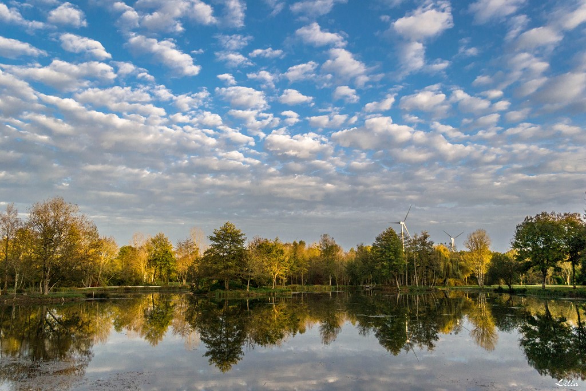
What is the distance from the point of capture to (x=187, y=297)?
57.3 m

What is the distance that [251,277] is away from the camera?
6538cm

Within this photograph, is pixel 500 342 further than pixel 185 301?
No

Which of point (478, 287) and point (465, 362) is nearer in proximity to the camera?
point (465, 362)

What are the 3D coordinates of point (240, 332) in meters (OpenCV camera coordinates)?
(-3.29, 8.62, 22.84)

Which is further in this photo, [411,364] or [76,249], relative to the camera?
[76,249]

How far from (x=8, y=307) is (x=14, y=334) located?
932 inches

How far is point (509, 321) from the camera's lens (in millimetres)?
26984

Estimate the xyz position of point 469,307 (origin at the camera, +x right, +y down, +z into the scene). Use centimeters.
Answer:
(1803, 1145, 3716)

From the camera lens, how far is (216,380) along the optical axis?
12734 millimetres

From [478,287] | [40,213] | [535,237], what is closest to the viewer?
[40,213]

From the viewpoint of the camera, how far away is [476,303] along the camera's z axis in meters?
42.1

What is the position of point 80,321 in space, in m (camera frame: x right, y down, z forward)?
(-16.74, 9.94, 28.72)

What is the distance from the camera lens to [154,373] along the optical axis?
45.0 ft

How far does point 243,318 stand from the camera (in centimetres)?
3034

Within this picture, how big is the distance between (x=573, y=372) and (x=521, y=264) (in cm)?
5807

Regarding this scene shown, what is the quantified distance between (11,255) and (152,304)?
21.7 metres

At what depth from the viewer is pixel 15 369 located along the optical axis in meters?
13.7

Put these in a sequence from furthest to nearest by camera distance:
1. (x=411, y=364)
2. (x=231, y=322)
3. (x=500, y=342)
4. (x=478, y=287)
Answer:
(x=478, y=287) > (x=231, y=322) > (x=500, y=342) > (x=411, y=364)

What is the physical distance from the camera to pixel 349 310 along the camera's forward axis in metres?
35.1

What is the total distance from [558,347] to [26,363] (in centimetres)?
2387

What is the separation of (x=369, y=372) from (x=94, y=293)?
64851mm

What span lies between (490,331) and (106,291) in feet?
216
